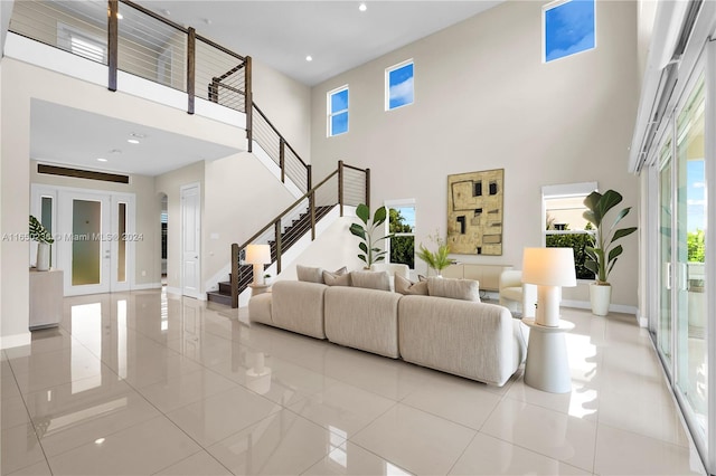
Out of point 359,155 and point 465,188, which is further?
point 359,155

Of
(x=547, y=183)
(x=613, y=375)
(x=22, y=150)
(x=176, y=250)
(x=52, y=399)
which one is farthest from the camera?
(x=176, y=250)

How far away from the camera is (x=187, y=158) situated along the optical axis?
696 centimetres

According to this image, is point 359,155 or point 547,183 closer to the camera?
point 547,183

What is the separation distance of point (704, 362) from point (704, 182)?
1058 mm

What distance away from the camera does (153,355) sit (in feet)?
11.9

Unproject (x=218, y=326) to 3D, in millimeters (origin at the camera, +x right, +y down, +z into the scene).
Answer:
(-1988, 1270, 4883)

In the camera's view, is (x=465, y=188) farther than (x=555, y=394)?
Yes

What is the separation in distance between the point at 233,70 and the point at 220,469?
720 cm

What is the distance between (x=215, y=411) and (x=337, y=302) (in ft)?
5.68

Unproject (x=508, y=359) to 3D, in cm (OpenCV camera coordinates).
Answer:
(126, 101, 285)

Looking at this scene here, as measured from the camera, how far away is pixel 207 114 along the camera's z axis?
5926 millimetres

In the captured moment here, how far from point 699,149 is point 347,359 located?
329cm

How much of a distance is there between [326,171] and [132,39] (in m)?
5.57

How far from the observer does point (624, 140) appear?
18.6 ft

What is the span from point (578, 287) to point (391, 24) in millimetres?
6685

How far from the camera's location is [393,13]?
7258 mm

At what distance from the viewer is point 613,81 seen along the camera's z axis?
227 inches

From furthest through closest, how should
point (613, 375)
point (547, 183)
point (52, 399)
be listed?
point (547, 183)
point (613, 375)
point (52, 399)

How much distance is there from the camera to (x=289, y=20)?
7.44m

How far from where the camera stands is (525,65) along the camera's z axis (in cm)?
670

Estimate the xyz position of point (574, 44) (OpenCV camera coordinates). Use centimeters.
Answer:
(396, -355, 625)

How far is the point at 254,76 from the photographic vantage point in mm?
8961
